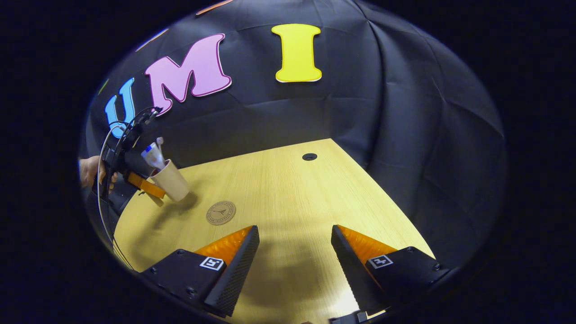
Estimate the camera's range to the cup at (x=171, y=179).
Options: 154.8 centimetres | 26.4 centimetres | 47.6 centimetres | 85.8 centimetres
26.4 centimetres
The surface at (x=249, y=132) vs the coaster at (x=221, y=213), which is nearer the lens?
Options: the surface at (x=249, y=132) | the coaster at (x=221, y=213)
the coaster at (x=221, y=213)
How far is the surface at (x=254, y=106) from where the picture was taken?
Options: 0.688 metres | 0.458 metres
0.458 metres
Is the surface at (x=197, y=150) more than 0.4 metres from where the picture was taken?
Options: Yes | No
Yes
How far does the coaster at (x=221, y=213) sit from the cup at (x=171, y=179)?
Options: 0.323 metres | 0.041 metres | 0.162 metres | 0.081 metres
0.162 metres
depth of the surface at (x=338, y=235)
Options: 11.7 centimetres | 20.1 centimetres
11.7 centimetres
